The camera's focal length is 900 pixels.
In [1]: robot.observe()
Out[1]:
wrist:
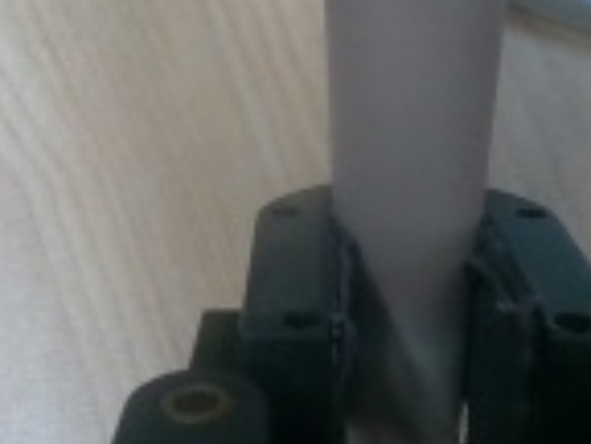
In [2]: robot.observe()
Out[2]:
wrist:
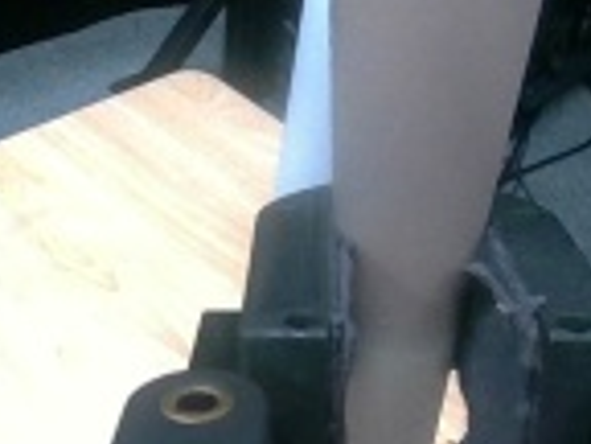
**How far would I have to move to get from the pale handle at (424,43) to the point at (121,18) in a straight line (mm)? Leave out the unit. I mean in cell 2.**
1864

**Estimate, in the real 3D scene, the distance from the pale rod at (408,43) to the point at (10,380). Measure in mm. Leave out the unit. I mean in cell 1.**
107

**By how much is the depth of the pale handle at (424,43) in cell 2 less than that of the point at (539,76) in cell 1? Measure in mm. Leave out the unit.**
93

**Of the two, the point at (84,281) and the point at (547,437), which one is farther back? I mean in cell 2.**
point at (84,281)

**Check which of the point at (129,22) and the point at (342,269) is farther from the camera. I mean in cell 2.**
point at (129,22)

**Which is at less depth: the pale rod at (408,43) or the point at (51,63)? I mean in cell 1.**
pale rod at (408,43)

